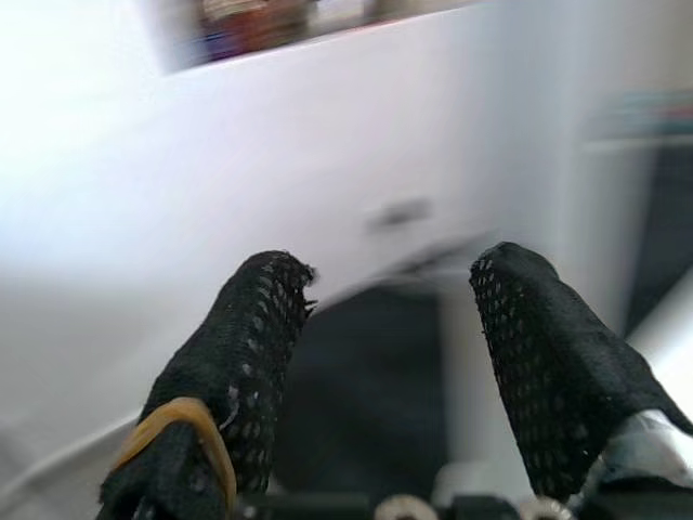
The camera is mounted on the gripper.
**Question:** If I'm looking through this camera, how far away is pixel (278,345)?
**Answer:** 76 mm

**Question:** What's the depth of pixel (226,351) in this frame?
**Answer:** 63 mm

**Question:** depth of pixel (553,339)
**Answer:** 65 mm

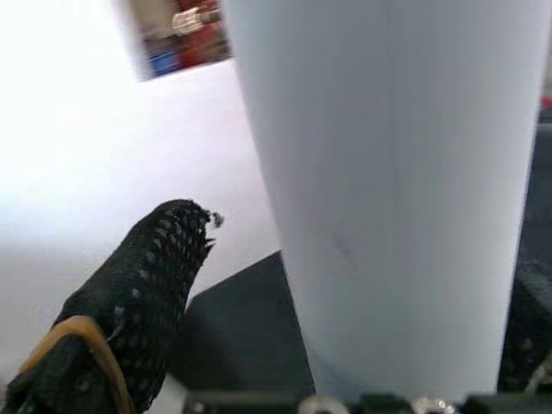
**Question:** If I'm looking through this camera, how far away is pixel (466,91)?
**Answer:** 31 mm

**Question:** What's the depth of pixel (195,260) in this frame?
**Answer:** 83 mm

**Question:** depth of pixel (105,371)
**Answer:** 60 mm

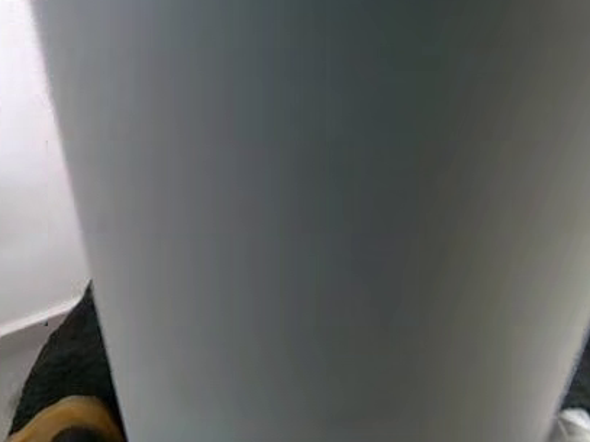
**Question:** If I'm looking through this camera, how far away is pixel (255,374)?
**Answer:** 59 mm

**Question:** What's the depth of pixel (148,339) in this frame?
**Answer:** 61 mm

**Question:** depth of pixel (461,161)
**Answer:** 48 mm

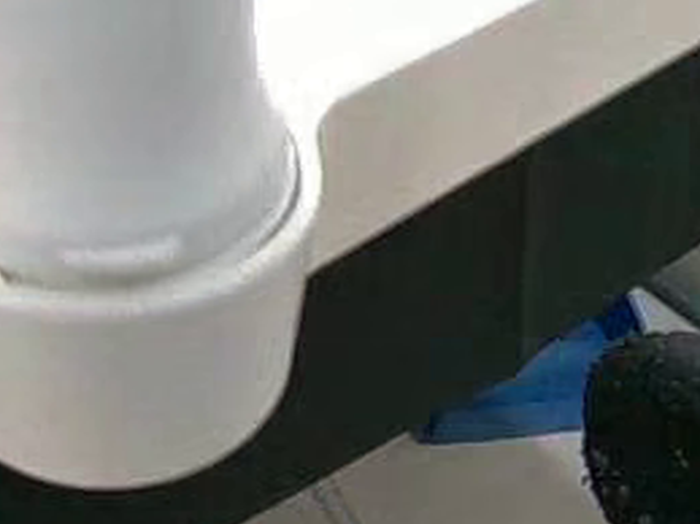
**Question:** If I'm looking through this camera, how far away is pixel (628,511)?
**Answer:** 98 mm

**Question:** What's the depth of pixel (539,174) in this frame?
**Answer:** 278 mm

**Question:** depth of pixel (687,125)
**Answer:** 313 mm

